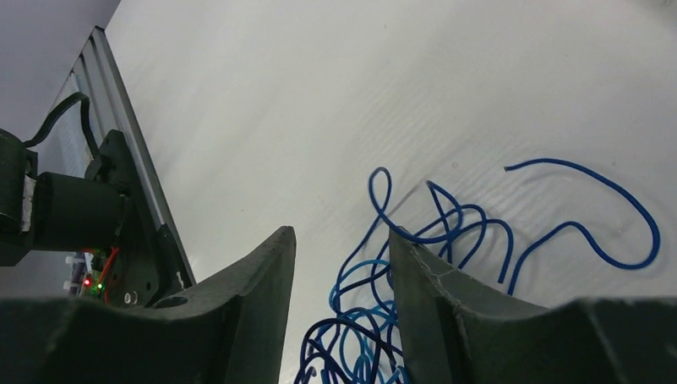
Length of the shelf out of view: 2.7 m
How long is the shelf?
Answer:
2.7 m
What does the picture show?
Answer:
Dark gripper fingers are over a tangle of blue cords on a pale surface, with black equipment and small lights at the left.
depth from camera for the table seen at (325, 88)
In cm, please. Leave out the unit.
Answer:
22.4
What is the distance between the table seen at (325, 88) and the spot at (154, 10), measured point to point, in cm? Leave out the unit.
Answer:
28.3
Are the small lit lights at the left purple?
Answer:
No, the small lit lights at the left are red and green.
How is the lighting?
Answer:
Dim and fairly soft
